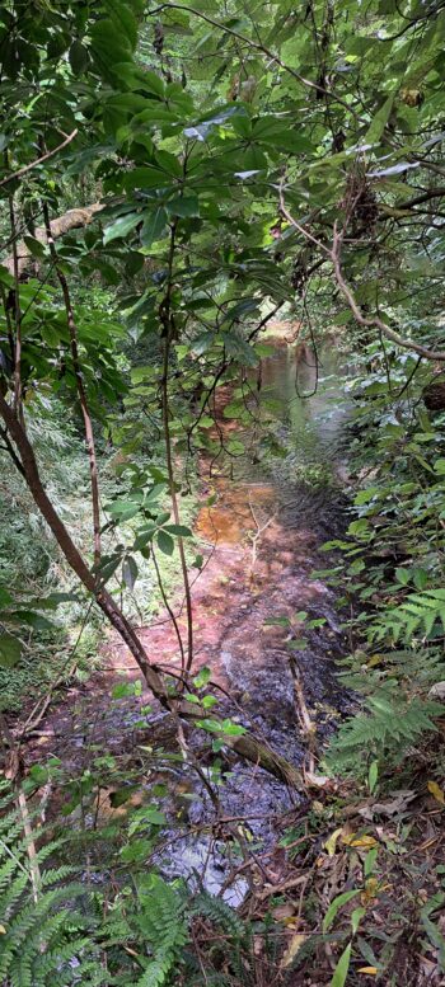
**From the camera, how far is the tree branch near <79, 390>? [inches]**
80.7 in from the camera.

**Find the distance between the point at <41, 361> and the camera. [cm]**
About 205.5 cm from the camera.

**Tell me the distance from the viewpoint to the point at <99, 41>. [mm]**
Around 1461 mm.

